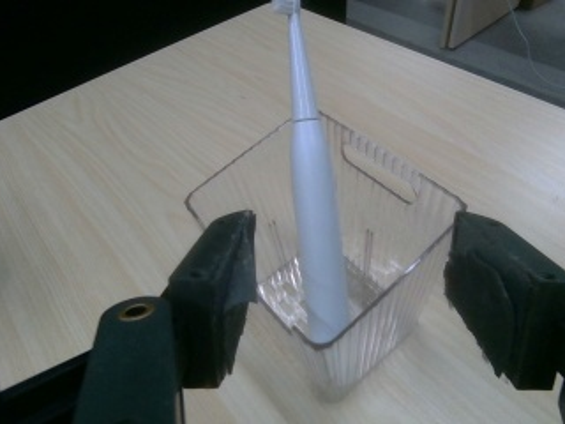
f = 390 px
Need depth of the spot at x=193, y=350 from the camera. Use m.

0.072 m

Measure the spot at x=76, y=271 to the spot at x=223, y=327, straight line. Use m.

0.290 m

closer one? the spot at x=362, y=308 / the spot at x=15, y=57

the spot at x=362, y=308

For this image, determine the depth of the spot at x=22, y=401. Use m.

0.062 m

What is the distance between the spot at x=22, y=401 and the spot at x=362, y=308, measured point to point (m)?

0.225 m

Is the spot at x=188, y=48 in excess of 0.33 m from the lens? Answer yes or no.

yes

